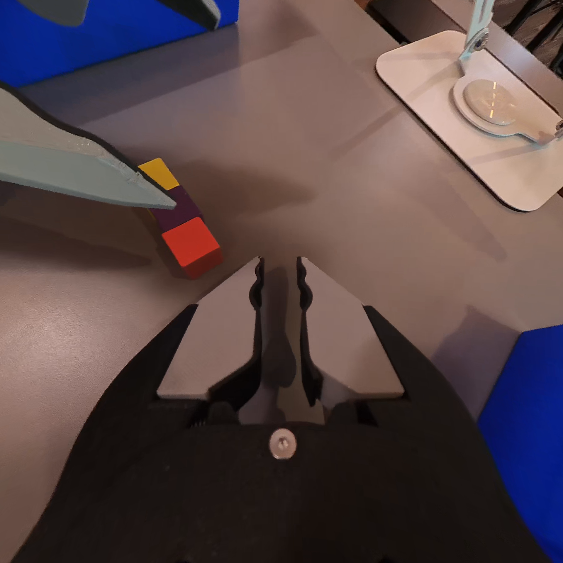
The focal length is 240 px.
- Can you see whether the spot at (527, 386) or the spot at (76, 168) is farther from the camera?
A. the spot at (76, 168)
B. the spot at (527, 386)
- B
- What's the straight distance from the spot at (76, 168) over to the red cube at (190, 243)?
A. 73 mm
B. 121 mm
C. 44 mm
D. 200 mm
- A
- Can you tell me whether the spot at (119, 325) or the spot at (532, 249) is closer to the camera?
A. the spot at (119, 325)
B. the spot at (532, 249)
- A
